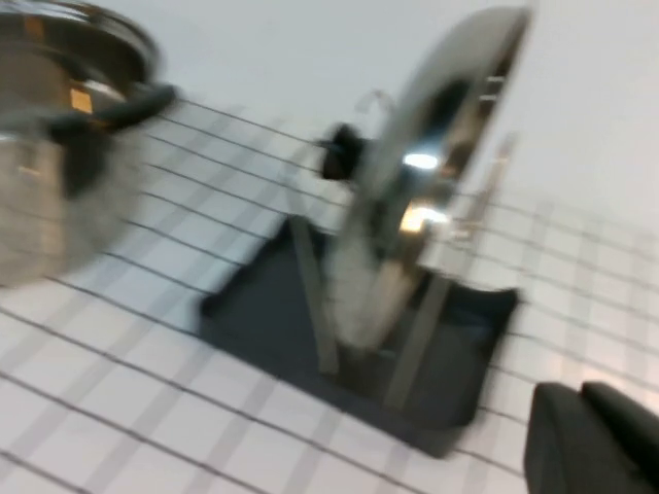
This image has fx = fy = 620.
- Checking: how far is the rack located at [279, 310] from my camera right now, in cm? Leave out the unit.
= 46.0
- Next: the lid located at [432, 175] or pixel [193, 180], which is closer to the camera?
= lid located at [432, 175]
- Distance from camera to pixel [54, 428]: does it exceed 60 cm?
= no
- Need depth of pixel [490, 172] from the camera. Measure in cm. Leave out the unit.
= 62.8
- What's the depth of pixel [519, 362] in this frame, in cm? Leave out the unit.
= 46.1
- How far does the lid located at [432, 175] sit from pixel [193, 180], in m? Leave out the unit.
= 0.340
